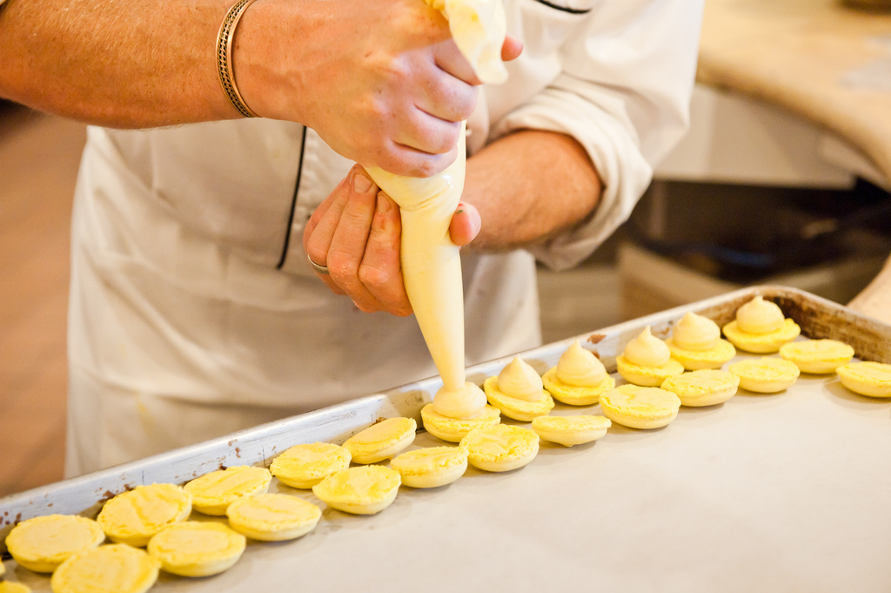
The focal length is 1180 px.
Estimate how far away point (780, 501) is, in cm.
70.1
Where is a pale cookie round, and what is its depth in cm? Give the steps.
Position in the image: (197, 549)
Endpoints: (148, 549), (244, 547)
Span in the image = √((244 - 148)² + (549 - 547)²) = 96 px
Physical span ≈ 5.4 cm
Distance = focal length · physical span / span in the image = 1180 · 5.4 / 96 = 66.4 cm
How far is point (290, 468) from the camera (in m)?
0.716
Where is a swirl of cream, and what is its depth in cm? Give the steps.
Position in the image: (459, 402)
Endpoints: (433, 405), (485, 400)
Span in the image = √((485 - 433)² + (405 - 400)²) = 52 px
Physical span ≈ 3.4 cm
Distance = focal length · physical span / span in the image = 1180 · 3.4 / 52 = 77.2 cm
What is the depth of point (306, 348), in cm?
94.7
